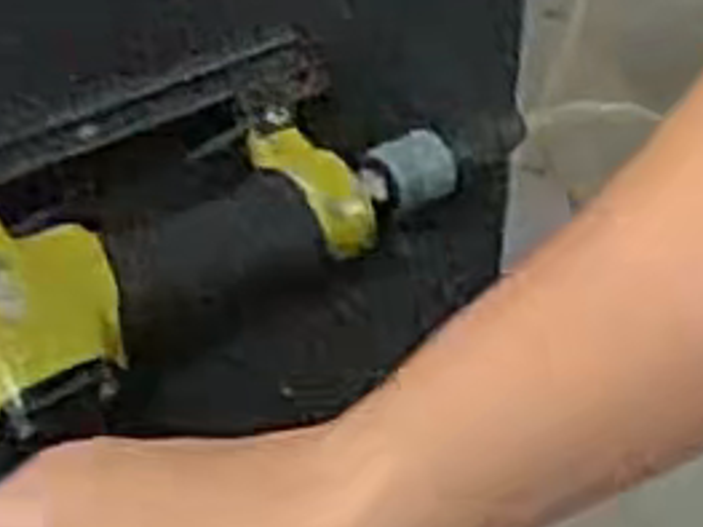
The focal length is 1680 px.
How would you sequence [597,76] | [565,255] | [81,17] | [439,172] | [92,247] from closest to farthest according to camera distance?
[565,255] → [92,247] → [439,172] → [81,17] → [597,76]

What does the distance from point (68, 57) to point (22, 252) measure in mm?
178

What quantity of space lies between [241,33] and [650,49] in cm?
113.1

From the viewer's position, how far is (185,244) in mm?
622

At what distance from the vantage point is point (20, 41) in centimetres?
73.1

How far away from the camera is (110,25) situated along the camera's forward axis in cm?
73.9

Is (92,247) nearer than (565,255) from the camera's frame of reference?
No

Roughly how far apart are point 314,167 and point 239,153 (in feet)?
0.097

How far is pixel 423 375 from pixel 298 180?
245 millimetres

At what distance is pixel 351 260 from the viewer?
2.067 feet

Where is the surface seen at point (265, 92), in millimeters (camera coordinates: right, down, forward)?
(-34, -68, 664)

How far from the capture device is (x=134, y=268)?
2.036ft

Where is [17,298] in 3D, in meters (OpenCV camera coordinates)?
(-0.114, 0.012, 0.568)

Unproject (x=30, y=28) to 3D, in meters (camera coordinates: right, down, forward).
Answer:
(-0.142, -0.105, 0.733)

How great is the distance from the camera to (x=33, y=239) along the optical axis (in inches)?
23.21

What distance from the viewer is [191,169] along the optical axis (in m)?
0.637

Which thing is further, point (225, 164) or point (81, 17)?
point (81, 17)

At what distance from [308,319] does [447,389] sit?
23.9 cm

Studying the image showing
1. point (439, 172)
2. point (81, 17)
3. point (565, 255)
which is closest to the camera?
point (565, 255)

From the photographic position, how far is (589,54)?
5.882ft

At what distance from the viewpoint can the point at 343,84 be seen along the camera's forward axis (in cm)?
67.8

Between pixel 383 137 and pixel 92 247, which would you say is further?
pixel 383 137

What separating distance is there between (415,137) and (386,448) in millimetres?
280
